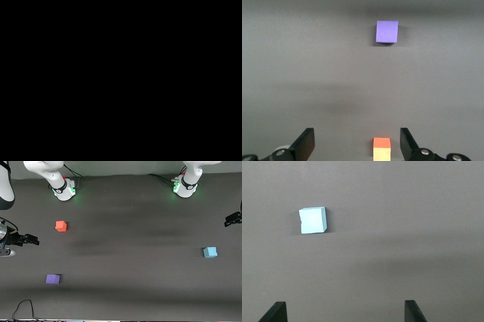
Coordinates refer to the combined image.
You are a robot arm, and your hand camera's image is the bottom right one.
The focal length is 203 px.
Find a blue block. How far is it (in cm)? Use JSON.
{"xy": [313, 220], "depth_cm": 51.3}
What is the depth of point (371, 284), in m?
0.62
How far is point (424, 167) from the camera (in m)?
0.55
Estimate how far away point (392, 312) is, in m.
0.65
